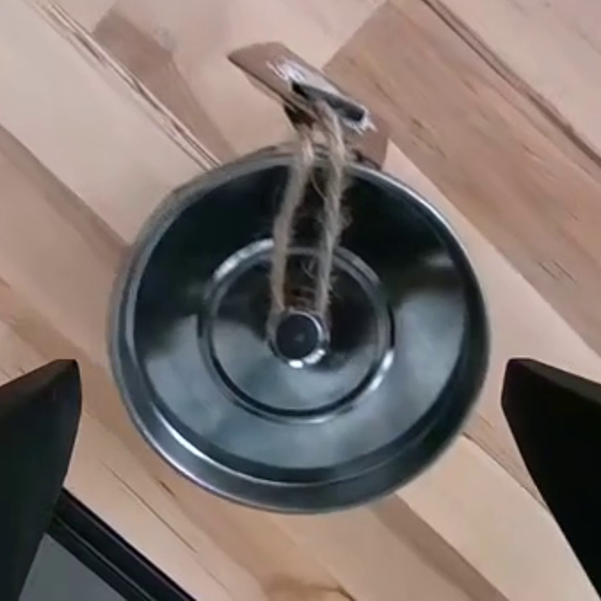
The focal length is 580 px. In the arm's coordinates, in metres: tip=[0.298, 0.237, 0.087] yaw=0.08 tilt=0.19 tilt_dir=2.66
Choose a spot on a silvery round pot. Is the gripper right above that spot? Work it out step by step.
Silvery round pot: pixel (301, 333)
Going straight down, the gripper lands at: (309, 362)
Gap right in the image ≈ -0.002 m
Gap up in the image ≈ 0.006 m
Image right, in the arm's axes = (cos(yaw), sin(yaw)) = (cos(0.08), sin(0.08)) = (0.997, 0.080)
Image up, in the arm's axes = (-sin(yaw), cos(yaw)) = (-0.080, 0.997)
Move = gap right × image right + gap up × image up = -0.002 × (0.997, 0.080) + 0.006 × (-0.080, 0.997) = (-0.002, 0.006) m
New position = tip + move = (0.298, 0.237) + (-0.002, 0.006) = (0.296, 0.243) m
Length of the move = √((-0.002)² + 0.006²) = 0.006 m
Lined up (within 0.02 m)? 0.006 < 0.02, so yes
